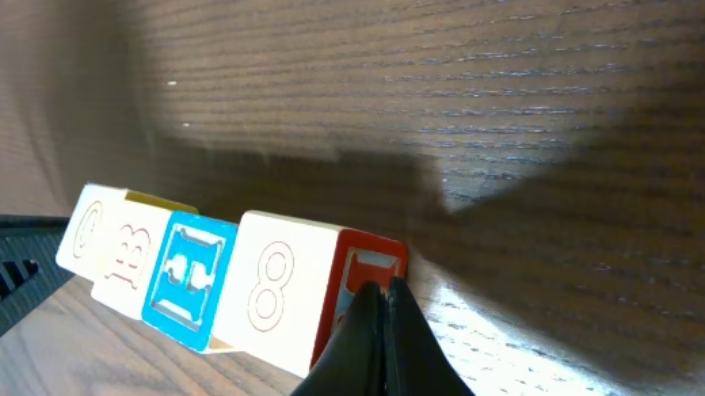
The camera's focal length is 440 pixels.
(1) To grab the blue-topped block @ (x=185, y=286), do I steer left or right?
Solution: left
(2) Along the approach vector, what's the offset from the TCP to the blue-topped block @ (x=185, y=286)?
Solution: ~1.2 cm
